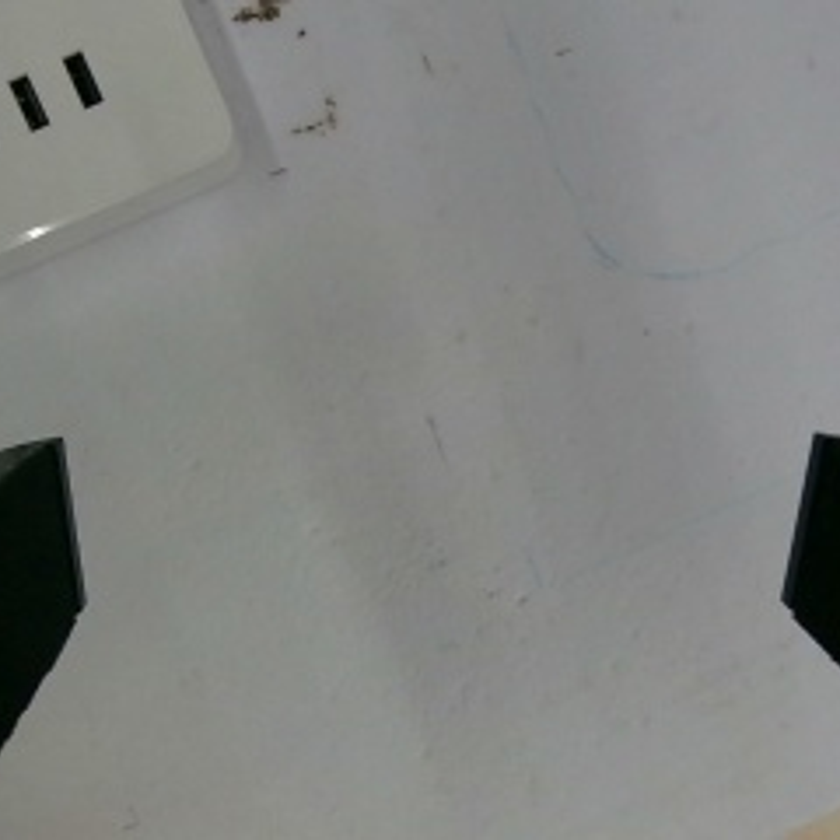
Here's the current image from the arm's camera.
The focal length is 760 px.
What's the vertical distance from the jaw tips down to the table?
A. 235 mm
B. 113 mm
B
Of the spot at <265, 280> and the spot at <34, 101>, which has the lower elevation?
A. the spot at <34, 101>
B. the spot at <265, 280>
B
